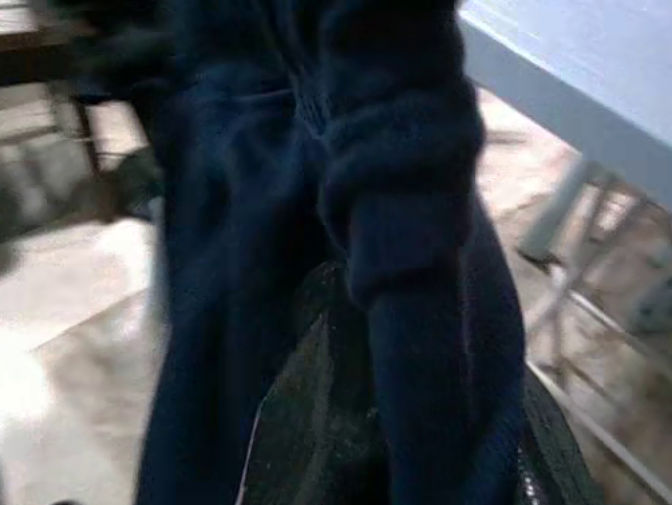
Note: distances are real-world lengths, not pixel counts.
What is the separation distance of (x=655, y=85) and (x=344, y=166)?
448 millimetres

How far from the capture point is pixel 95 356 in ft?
3.144

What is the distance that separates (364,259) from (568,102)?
392 mm

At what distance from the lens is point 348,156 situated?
6.5cm

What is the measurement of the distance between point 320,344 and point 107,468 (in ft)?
3.004

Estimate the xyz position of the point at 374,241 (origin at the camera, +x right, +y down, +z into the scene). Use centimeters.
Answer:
(0.4, -0.1, 6.3)

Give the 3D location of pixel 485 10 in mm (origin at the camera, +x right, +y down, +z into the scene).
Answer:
(130, -211, 459)

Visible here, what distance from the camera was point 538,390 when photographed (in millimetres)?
62

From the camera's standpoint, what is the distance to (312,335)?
0.220 feet

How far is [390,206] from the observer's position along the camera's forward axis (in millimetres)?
62

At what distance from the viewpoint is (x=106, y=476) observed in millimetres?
839

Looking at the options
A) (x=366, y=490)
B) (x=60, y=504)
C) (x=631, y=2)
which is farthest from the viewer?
(x=60, y=504)

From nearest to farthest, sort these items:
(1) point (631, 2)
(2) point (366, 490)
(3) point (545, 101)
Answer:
(2) point (366, 490), (3) point (545, 101), (1) point (631, 2)

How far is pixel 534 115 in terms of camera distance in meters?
0.420

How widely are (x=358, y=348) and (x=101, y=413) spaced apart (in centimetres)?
95.5

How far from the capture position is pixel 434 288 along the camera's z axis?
0.061m

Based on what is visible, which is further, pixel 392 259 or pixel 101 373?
pixel 101 373

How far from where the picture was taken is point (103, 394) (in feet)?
3.009

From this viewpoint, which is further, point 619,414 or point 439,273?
point 619,414

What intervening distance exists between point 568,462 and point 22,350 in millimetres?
1065

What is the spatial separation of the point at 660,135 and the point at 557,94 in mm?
79

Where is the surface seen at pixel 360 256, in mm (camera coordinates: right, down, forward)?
(3, 0, 64)

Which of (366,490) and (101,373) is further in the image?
(101,373)
